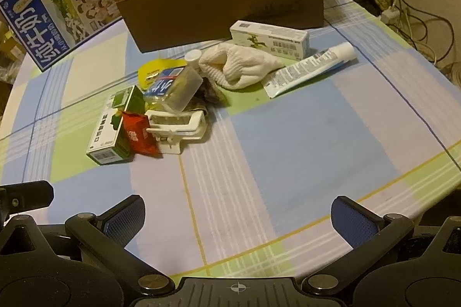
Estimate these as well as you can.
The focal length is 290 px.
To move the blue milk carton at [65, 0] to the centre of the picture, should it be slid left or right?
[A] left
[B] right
B
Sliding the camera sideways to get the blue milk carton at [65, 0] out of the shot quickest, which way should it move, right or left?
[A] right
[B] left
A
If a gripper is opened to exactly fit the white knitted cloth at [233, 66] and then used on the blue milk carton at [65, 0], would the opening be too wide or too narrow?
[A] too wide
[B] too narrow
B
